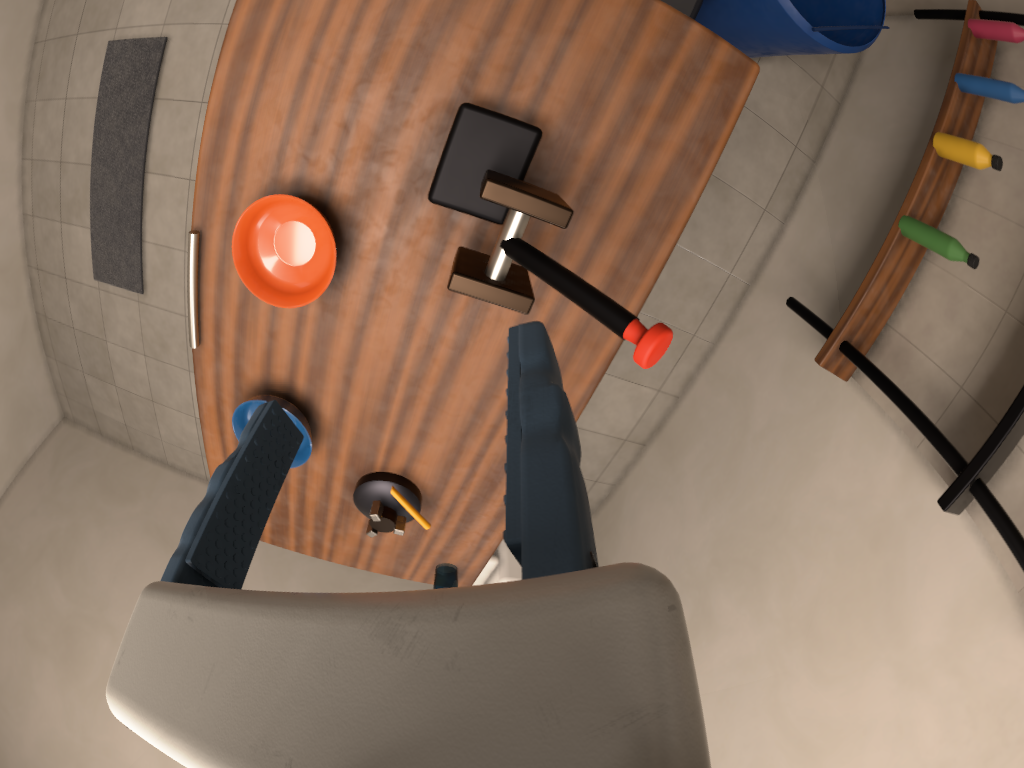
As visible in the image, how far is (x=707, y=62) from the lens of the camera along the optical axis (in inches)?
16.66

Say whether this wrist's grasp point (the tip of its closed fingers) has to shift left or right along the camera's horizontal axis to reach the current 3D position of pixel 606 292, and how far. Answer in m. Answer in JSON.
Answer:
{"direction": "right", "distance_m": 0.145}

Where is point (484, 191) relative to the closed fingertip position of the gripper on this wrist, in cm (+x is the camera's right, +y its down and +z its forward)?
(-3.0, -18.7, 26.2)

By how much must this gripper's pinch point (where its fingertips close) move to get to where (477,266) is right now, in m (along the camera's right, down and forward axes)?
(-0.043, -0.131, 0.353)

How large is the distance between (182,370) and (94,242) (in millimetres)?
780

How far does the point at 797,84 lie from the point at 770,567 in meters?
1.697

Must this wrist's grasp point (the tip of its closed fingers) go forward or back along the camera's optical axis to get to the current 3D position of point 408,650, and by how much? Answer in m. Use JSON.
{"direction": "back", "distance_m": 0.088}

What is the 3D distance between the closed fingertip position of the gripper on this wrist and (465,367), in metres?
0.565

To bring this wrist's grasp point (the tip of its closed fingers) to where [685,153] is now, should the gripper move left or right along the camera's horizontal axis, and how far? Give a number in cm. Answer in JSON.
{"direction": "right", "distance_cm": 24.7}

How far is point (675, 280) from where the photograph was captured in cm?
148.4

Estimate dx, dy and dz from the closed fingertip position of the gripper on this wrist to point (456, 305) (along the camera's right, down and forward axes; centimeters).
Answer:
(-8.6, -11.0, 49.4)

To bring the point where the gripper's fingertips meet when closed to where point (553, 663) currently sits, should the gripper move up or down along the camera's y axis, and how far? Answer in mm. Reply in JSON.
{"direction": "down", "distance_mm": 43}

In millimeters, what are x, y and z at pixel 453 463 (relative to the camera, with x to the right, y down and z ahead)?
(-116, 158, 822)

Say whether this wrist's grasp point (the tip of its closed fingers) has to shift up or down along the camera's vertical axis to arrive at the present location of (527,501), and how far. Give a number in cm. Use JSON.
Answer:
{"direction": "down", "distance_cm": 3.1}

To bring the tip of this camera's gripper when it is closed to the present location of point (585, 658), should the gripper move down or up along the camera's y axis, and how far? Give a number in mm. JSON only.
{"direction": "down", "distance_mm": 42}

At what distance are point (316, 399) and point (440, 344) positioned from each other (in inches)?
10.47

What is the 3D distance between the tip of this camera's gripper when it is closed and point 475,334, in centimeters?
53.2

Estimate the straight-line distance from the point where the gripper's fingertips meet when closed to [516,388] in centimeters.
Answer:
3.4

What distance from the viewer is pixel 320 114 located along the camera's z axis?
44.9 cm

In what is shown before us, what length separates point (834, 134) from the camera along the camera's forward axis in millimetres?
1079
